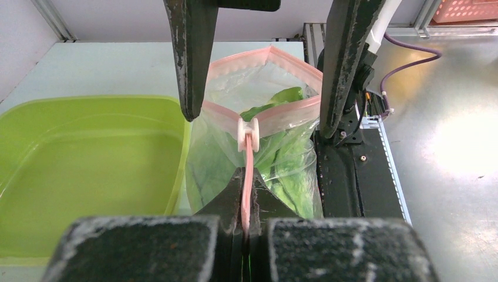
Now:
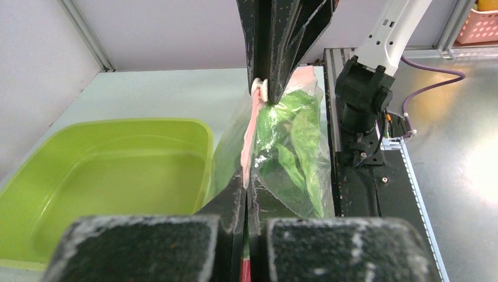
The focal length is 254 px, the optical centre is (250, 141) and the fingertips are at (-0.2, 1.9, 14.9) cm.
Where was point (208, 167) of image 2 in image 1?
[186, 148]
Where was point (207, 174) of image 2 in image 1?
[185, 155]
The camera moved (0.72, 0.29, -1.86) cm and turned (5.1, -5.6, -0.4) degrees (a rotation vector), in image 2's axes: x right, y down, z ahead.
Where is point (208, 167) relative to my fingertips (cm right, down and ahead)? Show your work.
Same point in image 1: (186, 148)
Lens distortion: small
Without the rotation = (186, 148) rotated by (-5.1, 5.6, 0.4) degrees = (211, 170)
Disparity in x = 211 - 208 = 3 px, too small to triangulate
Depth by eye ≈ 40.5 cm
Right of the camera = (x - centre x) * depth / focal length = (208 - 250) * 40.5 / 254 = -6.7 cm
Down from the camera = (y - centre y) * depth / focal length = (167 - 141) * 40.5 / 254 = 4.1 cm
Offset = (right, down, depth) - fingertips = (-6.7, 4.1, 40.5) - (-0.2, 1.9, 14.9) = (-6.5, 2.2, 25.6) cm
Would the fingertips close on that exact spot? no
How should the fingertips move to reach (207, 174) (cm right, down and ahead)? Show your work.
Same point in image 1: (185, 155)
Lens distortion: small
Without the rotation = (185, 155) rotated by (-5.1, 5.6, 0.4) degrees = (210, 177)
Disparity in x = 210 - 207 = 3 px, too small to triangulate
Depth by eye ≈ 39.9 cm
Right of the camera = (x - centre x) * depth / focal length = (207 - 250) * 39.9 / 254 = -6.8 cm
Down from the camera = (y - centre y) * depth / focal length = (174 - 141) * 39.9 / 254 = 5.2 cm
Offset = (right, down, depth) - fingertips = (-6.8, 5.2, 39.9) - (-0.2, 1.9, 14.9) = (-6.6, 3.3, 25.0) cm
Would the fingertips close on that exact spot? no
